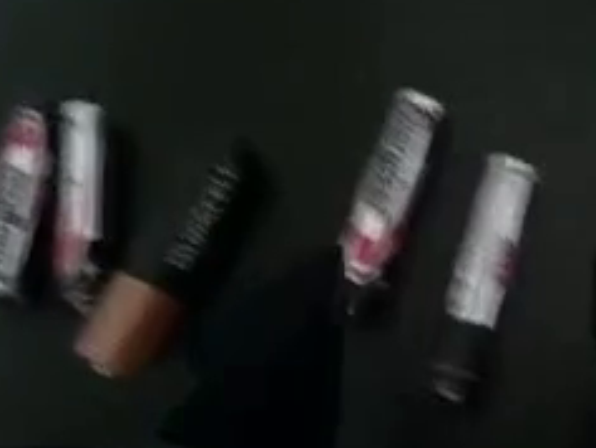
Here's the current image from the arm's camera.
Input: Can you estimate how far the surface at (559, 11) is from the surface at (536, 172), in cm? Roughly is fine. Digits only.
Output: 4
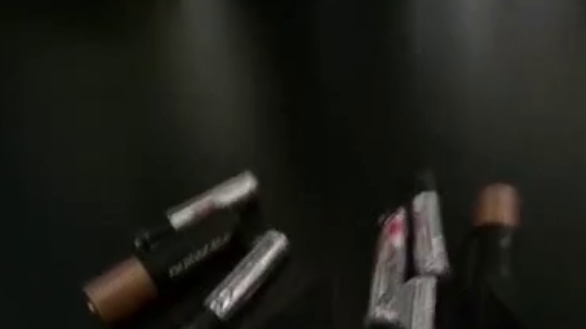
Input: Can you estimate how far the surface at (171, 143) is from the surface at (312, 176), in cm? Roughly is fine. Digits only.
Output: 6
